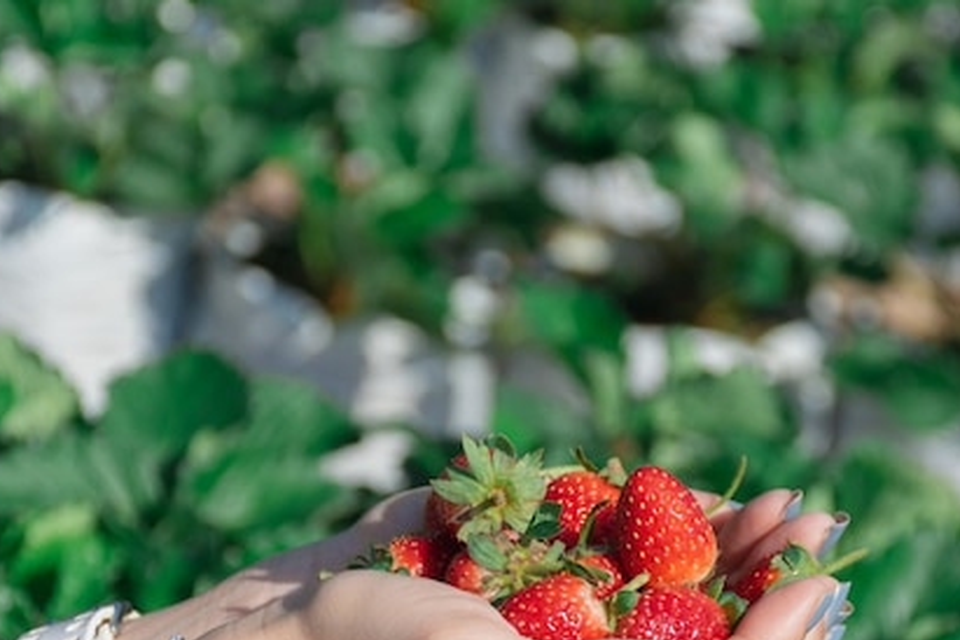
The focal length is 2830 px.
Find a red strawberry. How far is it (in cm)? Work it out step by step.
Location: (662, 531)
Opposite edges: (631, 472), (690, 582)
Size in pixels = √((690 - 631)² + (582 - 472)²) = 125 px
True size ≈ 3.5 cm
Distance = focal length · true size / size in pixels = 2830 · 3.5 / 125 = 79.2 cm
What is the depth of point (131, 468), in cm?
108.1
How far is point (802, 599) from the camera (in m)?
0.77
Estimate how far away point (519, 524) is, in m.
0.79
